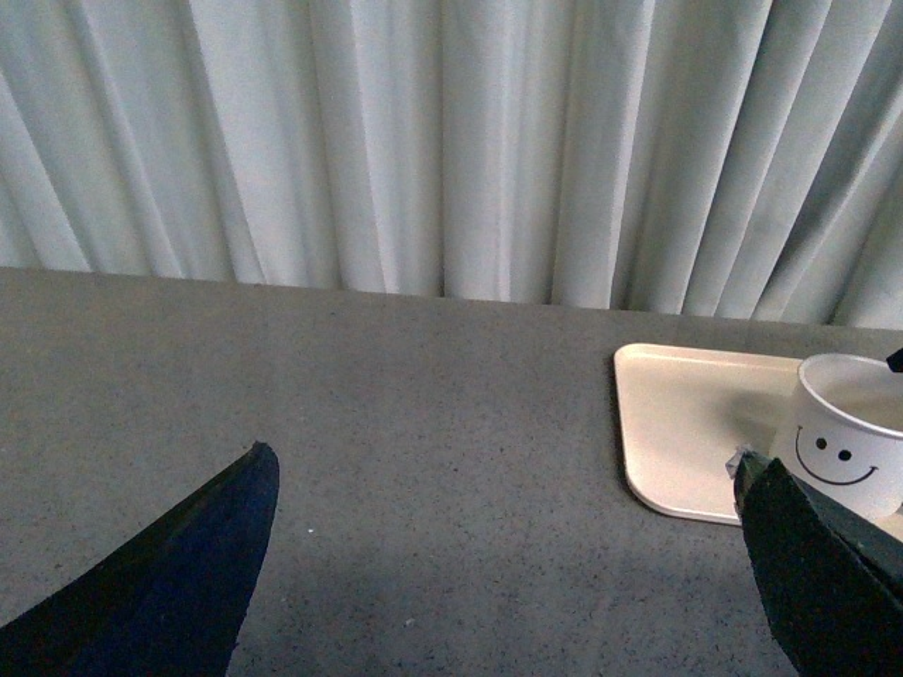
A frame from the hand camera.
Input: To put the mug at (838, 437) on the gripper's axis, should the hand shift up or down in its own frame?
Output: Down.
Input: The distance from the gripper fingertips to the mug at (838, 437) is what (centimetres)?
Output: Around 34.6 centimetres.
